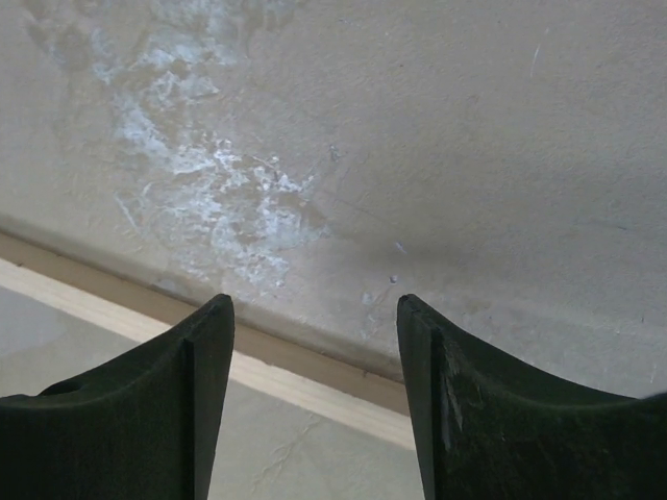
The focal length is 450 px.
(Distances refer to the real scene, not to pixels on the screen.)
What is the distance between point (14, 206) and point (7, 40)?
7.6cm

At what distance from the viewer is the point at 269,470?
218 mm

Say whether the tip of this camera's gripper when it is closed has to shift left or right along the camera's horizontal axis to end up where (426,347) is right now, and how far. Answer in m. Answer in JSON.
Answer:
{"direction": "right", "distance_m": 0.028}

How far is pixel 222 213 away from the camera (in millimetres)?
190

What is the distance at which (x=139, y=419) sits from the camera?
0.226 feet

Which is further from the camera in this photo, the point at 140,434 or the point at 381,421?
the point at 381,421

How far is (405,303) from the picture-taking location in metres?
0.138

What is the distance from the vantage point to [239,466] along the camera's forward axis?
0.222 m

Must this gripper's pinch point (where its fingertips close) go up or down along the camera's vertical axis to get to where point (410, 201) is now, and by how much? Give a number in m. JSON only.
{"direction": "up", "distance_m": 0.036}

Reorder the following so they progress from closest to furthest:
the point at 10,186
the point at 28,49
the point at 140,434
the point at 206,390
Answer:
the point at 140,434
the point at 206,390
the point at 28,49
the point at 10,186

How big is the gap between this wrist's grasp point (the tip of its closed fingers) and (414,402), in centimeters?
4.5

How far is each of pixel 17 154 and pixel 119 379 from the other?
186 mm

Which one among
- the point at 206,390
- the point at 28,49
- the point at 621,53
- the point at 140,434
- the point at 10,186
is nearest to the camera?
the point at 140,434

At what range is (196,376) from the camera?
0.100 m

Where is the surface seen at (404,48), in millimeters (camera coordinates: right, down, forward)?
(24, -69, 157)

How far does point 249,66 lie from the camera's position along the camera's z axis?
0.563 feet

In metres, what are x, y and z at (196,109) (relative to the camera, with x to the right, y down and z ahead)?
(-0.055, -0.056, 0.181)

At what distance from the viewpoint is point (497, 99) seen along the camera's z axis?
6.07 inches

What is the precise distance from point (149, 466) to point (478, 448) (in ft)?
0.180

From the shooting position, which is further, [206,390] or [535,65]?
[535,65]

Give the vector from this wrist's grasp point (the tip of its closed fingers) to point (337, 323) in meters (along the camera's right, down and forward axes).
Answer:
(0.008, 0.013, 0.040)

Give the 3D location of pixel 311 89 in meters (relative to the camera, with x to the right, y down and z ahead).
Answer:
(-0.008, -0.060, 0.168)

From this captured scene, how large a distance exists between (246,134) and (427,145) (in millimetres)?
70

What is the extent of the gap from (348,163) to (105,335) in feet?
0.496

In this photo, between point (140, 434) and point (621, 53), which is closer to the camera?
point (140, 434)

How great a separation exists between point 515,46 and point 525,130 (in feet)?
0.089

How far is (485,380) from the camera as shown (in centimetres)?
7.9
